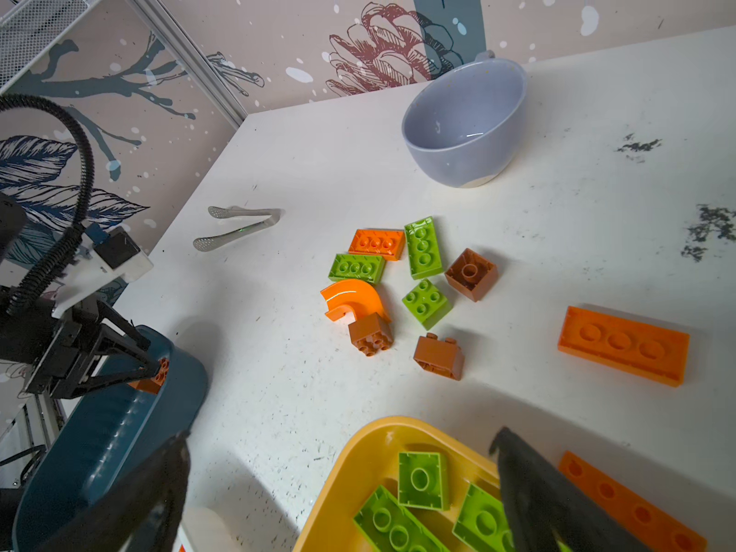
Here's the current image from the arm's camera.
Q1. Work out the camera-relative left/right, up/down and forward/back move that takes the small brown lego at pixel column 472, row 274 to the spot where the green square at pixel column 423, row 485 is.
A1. Left: 6.2 centimeters; down: 13.9 centimeters; back: 6.7 centimeters

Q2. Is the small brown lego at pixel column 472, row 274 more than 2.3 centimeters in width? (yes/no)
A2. Yes

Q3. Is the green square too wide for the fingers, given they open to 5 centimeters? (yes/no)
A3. No

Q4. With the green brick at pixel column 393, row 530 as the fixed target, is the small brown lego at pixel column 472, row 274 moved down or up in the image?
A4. Down

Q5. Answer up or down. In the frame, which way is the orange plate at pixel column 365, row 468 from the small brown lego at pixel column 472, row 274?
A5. Down

